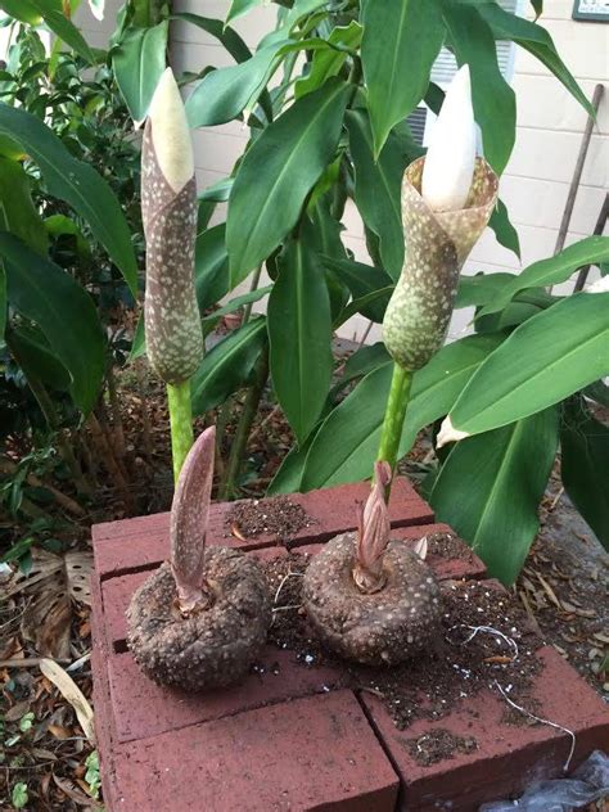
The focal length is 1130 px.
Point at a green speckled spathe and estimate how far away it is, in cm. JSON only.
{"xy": [432, 266], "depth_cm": 52.9}
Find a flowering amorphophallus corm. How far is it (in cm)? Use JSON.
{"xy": [172, 257], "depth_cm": 52.7}
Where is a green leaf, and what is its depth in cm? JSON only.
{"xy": [280, 176], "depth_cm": 79.3}
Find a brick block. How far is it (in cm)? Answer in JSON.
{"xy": [319, 505], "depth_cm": 74.7}
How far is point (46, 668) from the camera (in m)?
0.952
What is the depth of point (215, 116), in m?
0.790
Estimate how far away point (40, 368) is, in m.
0.943
